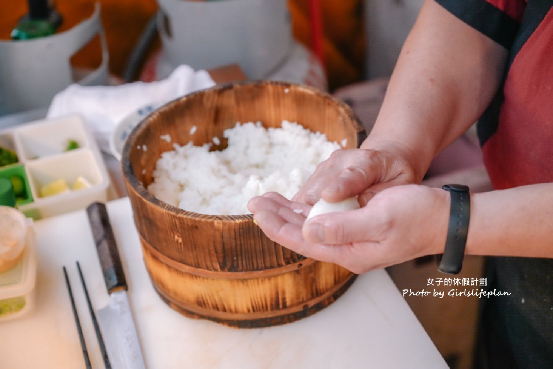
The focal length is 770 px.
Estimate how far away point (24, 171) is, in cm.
93.6
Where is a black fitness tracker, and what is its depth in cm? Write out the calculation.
Location: (455, 230)
Edges: (450, 273), (462, 185)
Apparent span = sqrt((462 - 450)^2 + (273 - 185)^2) = 89 px
True span ≈ 7.3 cm
Distance = focal length * true span / apparent span = 770 * 7.3 / 89 = 63.2 cm
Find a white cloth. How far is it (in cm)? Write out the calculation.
Location: (122, 99)
Edges: (48, 117), (210, 78)
Apparent span = sqrt((210 - 48)^2 + (117 - 78)^2) = 167 px
True span ≈ 23.9 cm
Distance = focal length * true span / apparent span = 770 * 23.9 / 167 = 110.2 cm
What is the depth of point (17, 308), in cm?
74.9
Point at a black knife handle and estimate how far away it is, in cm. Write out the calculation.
Location: (106, 247)
Edges: (95, 202), (117, 289)
Apparent span = sqrt((117 - 95)^2 + (289 - 202)^2) = 90 px
True span ≈ 9.4 cm
Distance = focal length * true span / apparent span = 770 * 9.4 / 90 = 80.4 cm
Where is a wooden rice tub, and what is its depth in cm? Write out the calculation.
Location: (231, 242)
Edges: (228, 85), (234, 325)
Apparent span = sqrt((234 - 228)^2 + (325 - 85)^2) = 240 px
True span ≈ 22.8 cm
Distance = focal length * true span / apparent span = 770 * 22.8 / 240 = 73.2 cm
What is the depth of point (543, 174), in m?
0.715
